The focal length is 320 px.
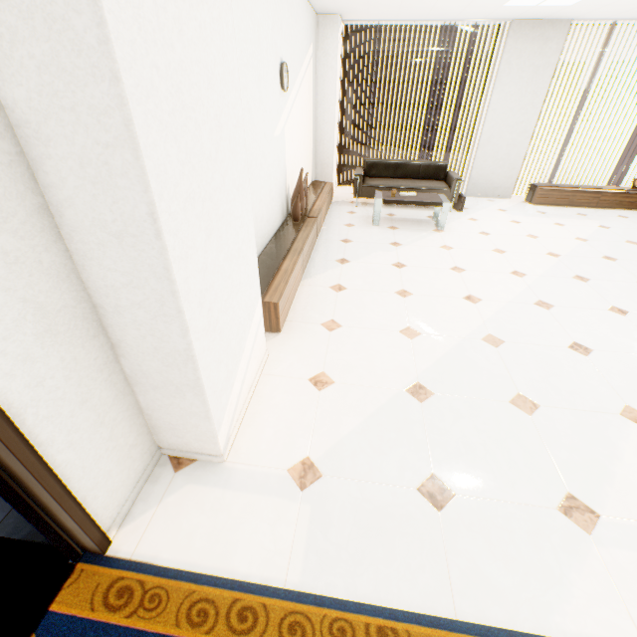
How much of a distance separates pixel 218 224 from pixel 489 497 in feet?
6.79

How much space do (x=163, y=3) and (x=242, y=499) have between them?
214 cm

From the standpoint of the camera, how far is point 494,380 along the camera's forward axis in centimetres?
252

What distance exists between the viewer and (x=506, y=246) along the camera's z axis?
4859mm

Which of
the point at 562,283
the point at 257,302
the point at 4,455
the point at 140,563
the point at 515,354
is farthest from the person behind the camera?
the point at 562,283

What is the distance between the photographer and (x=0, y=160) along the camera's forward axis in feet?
3.15

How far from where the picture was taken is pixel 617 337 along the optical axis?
9.88 ft

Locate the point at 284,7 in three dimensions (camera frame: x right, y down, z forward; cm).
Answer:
(-39, -356, 365)

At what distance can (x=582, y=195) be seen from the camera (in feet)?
21.5

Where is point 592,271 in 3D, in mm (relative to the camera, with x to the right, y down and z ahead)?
(3612, -623, 4195)

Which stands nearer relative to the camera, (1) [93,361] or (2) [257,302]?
(1) [93,361]

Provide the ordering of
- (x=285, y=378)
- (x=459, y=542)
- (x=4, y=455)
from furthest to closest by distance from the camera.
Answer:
(x=285, y=378)
(x=459, y=542)
(x=4, y=455)

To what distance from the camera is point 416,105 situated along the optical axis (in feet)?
172

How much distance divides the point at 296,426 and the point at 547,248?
15.9 feet

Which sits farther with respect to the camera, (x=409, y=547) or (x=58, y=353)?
(x=409, y=547)

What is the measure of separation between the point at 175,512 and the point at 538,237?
6.08 metres

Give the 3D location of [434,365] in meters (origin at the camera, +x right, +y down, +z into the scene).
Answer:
(0.97, 0.39, 2.65)

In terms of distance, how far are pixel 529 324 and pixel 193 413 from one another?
10.3 ft

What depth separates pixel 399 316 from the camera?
3254mm

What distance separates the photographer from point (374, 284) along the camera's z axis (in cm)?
380

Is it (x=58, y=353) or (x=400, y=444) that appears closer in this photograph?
(x=58, y=353)

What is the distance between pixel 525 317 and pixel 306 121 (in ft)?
15.3

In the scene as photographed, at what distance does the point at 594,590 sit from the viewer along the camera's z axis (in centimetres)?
145
